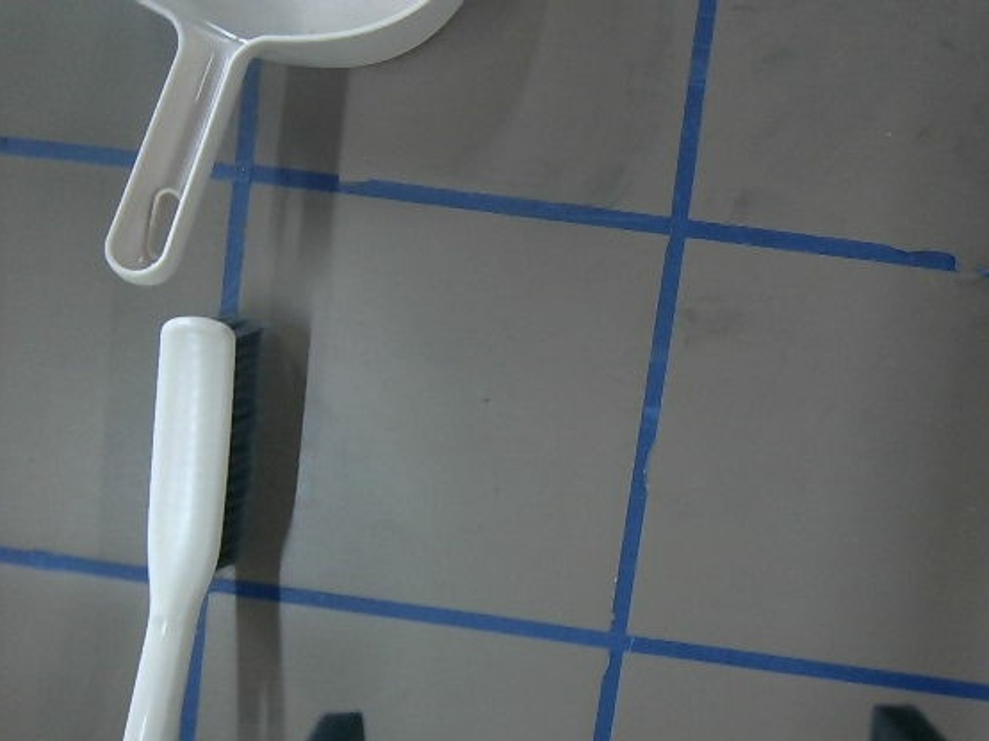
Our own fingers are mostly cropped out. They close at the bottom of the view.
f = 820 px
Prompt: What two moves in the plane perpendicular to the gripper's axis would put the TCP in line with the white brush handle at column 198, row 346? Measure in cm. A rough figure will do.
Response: To line the gripper up with the white brush handle at column 198, row 346 in its own frame, it should move 19 cm left and 8 cm up.

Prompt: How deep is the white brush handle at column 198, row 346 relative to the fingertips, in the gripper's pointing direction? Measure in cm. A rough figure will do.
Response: The white brush handle at column 198, row 346 is 27 cm ahead.

